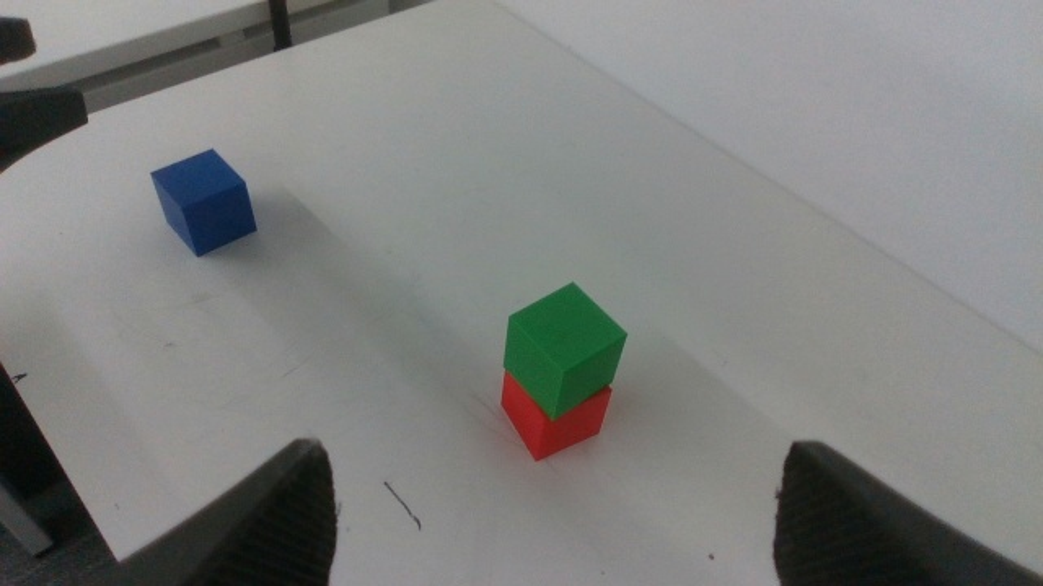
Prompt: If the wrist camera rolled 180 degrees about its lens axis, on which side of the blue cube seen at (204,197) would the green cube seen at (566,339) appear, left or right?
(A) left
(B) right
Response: A

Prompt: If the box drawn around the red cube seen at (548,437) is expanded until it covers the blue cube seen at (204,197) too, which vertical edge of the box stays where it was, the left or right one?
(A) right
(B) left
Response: A

